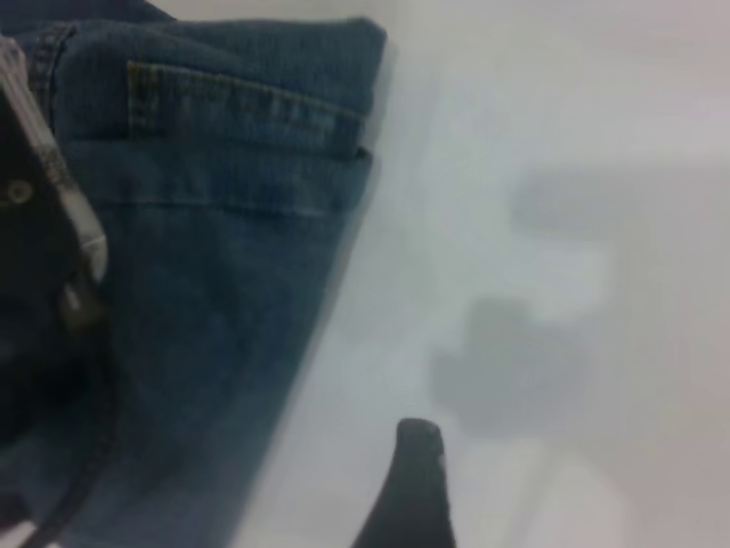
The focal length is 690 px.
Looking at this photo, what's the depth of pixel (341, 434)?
29.3 centimeters
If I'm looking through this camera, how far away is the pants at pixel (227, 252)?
27.1 centimeters
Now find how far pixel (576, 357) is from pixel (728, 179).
8.8 centimeters
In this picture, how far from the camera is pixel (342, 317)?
29.1 centimeters
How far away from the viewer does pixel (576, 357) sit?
27.7 centimeters
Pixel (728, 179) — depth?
26.7 centimeters
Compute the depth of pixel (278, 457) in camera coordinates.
29.9 centimeters
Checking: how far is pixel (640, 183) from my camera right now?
27.2 centimeters
